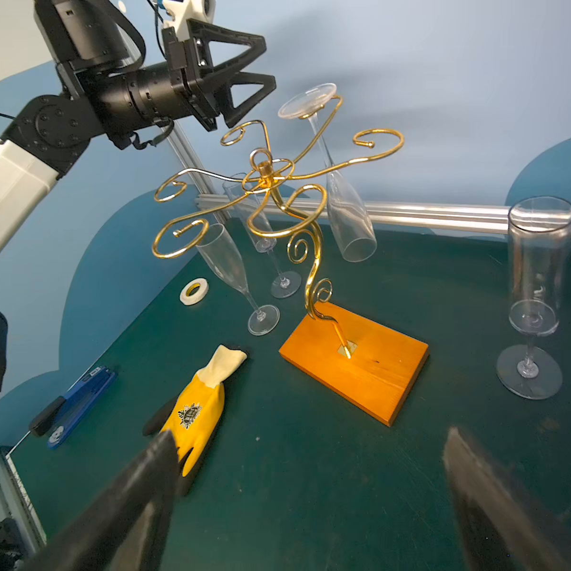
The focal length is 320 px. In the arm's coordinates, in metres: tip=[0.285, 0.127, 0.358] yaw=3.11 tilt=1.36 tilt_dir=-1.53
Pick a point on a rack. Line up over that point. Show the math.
Rack: pixel (354, 363)
Where the gripper would land: below the image
Gap right in the image ≈ -0.029 m
Gap up in the image ≈ 0.250 m
Image right, in the arm's axes = (cos(yaw), sin(yaw)) = (cos(3.11), sin(3.11)) = (-1.000, 0.032)
Image up, in the arm's axes = (-sin(yaw), cos(yaw)) = (-0.032, -1.000)
Move = gap right · image right + gap up · image up = -0.029 · (-1.000, 0.032) + 0.250 · (-0.032, -1.000) = (0.021, -0.251) m
New position = tip + move = (0.285, 0.127) + (0.021, -0.251) = (0.306, -0.124) m
Length of the move = √(0.021² + (-0.251)²) = 0.252 m
Lined up before moving (within 0.02 m)? 0.252 ≥ 0.02, so no
